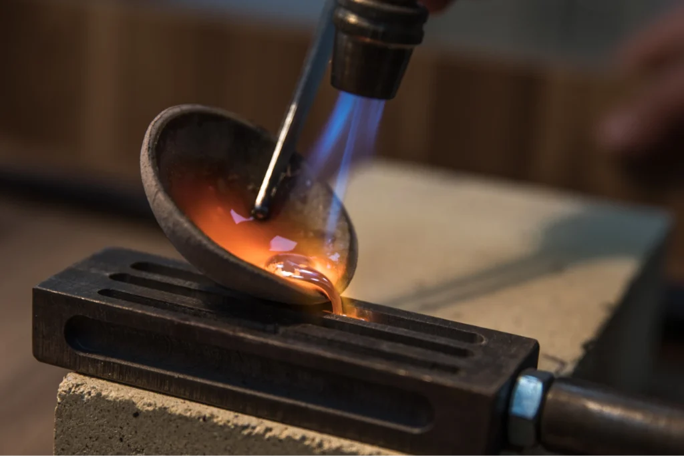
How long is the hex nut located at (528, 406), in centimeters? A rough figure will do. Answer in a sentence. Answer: It's about 2 cm long.
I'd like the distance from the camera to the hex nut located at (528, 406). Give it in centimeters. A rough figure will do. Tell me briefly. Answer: Maybe 33 cm.
